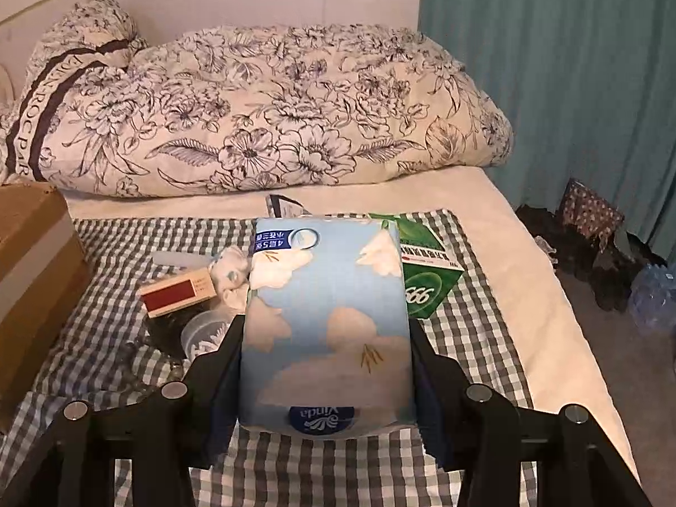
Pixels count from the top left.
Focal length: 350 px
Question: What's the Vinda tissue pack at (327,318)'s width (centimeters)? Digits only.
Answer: 4.9

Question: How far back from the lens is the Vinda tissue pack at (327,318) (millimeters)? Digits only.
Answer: 102

